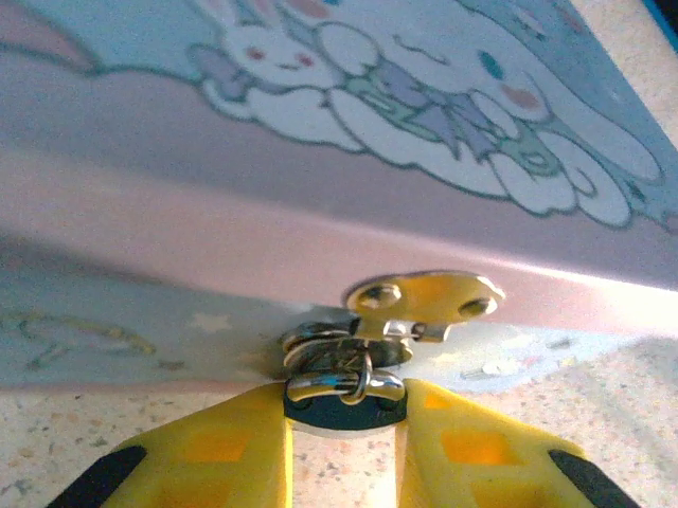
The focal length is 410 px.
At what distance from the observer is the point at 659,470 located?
0.697 feet

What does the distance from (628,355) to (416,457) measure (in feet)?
0.739

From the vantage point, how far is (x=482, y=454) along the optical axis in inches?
2.76

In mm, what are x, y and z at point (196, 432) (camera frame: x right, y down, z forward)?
(-24, 31, 70)

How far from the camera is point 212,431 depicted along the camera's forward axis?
0.231ft

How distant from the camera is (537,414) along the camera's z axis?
185mm

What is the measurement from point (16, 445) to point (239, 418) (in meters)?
0.070

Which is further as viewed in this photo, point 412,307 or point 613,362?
point 613,362

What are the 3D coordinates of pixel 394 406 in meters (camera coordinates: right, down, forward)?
(0.011, 0.031, 0.082)

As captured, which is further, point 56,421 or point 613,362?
point 613,362

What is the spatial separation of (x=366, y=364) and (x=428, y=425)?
0.048 feet

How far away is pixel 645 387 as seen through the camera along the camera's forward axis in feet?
0.750

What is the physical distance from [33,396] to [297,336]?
83mm

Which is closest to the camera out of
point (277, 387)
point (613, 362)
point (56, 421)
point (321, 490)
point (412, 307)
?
point (412, 307)

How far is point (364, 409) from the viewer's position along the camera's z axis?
8.2 centimetres

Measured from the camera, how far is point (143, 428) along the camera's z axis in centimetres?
11.4

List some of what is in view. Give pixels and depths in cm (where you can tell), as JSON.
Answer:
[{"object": "tiny dark padlock", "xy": [331, 416], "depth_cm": 8.1}, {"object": "pastel tin box", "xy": [319, 159]}]

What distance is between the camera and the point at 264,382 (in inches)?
3.93
